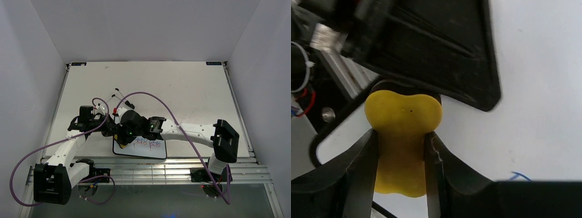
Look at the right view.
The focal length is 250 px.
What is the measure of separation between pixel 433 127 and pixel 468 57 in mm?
40

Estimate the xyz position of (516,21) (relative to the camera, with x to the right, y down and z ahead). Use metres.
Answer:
(0.075, -0.083, 0.243)

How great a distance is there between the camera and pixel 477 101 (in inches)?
5.40

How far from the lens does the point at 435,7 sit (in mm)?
105

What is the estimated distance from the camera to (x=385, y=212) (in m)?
0.190

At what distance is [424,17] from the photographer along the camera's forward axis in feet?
0.349

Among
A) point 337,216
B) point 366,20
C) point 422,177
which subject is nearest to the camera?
point 337,216

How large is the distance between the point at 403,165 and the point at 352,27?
0.265 ft

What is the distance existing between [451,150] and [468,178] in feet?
0.659

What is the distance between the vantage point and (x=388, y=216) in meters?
0.193

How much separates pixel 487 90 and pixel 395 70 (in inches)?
2.02

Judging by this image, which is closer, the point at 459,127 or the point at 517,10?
the point at 517,10

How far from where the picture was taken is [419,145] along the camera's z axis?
137 millimetres

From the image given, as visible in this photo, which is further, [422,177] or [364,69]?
[364,69]

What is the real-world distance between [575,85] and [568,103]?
17 millimetres

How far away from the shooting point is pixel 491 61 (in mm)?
126

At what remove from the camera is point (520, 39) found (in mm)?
245

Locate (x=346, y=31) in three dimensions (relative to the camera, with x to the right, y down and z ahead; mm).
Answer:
(-34, -30, 92)

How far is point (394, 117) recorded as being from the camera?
0.130 metres

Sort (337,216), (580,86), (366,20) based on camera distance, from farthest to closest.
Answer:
(580,86) > (366,20) > (337,216)

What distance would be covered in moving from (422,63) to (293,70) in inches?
9.00

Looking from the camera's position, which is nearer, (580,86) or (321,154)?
(321,154)

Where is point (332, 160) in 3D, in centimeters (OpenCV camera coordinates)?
(-4.0, 2.0, 9.3)
